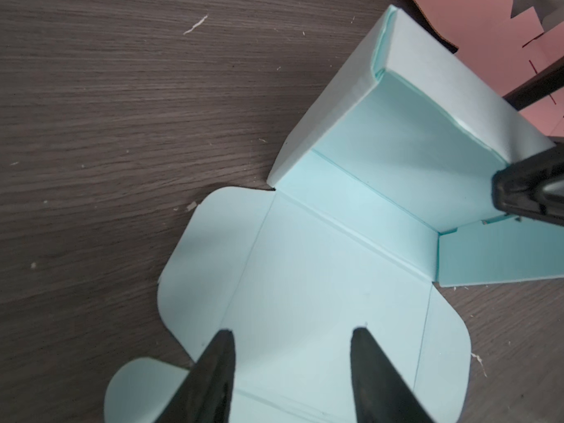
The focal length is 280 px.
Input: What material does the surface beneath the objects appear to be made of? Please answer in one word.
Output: Wood
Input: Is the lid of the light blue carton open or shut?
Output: The lid of the light blue carton is open.
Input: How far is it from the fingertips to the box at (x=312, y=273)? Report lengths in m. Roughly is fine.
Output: about 0.08m
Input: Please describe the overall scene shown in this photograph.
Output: A pale blue carton with a whitish exterior rests on a dark, wood-grained surface, with dark gripper fingers visible at the bottom edge. Another dark mechanical part touches the carton at the right, and a flat pink piece with notched edges lies in the upper right corner. A few small pale scraps are scattered across the surface.
